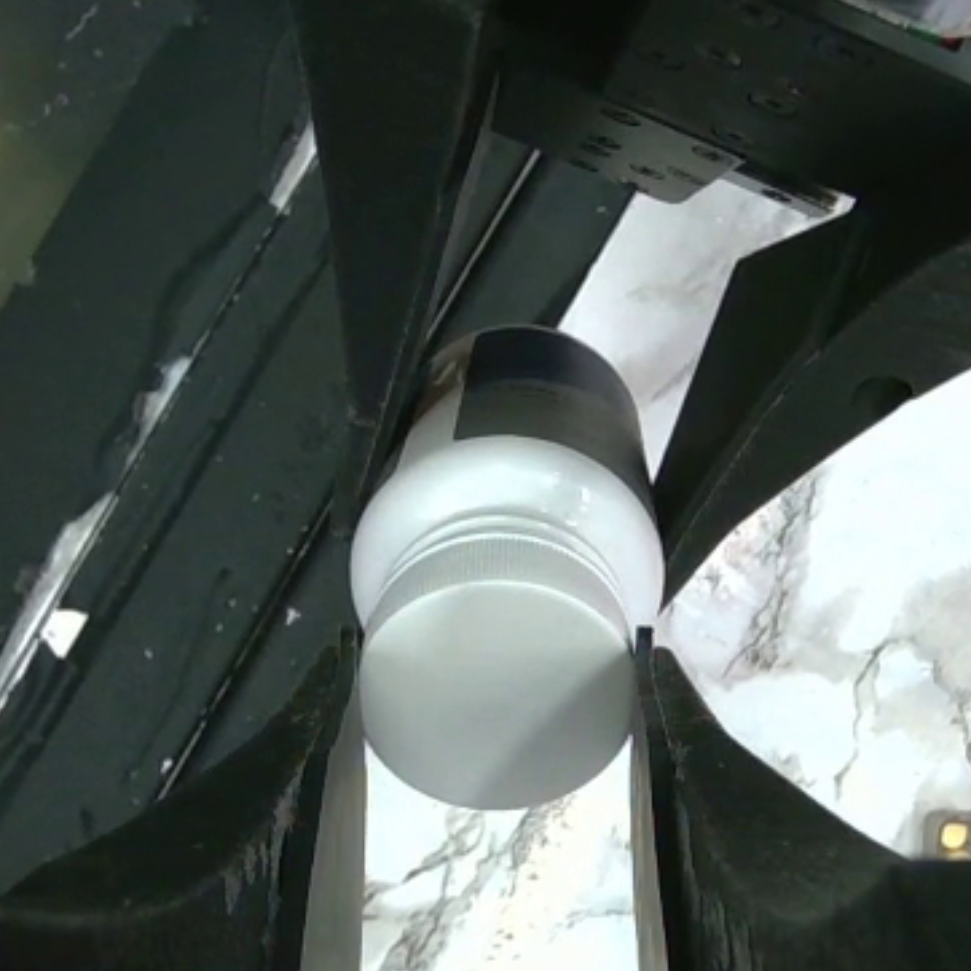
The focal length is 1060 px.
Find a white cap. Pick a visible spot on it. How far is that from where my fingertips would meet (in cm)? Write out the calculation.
Where the fingertips would meet: pixel (508, 676), depth ≈ 14.9 cm
White cap: pixel (494, 663), depth ≈ 13.8 cm
Forward = object depth − fingertip depth = 13.8 − 14.9 = -1.1 cm
Right of the fingertips ≈ -0.1 cm
Down from the fingertips ≈ -0.3 cm
Straight-line distance = √(forward² + right² + down²) = √((-1.1)² + (-0.1)² + (-0.3)²) = 1.1 cm
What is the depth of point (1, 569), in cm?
34.0
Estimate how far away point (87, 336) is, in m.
0.343
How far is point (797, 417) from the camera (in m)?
0.153
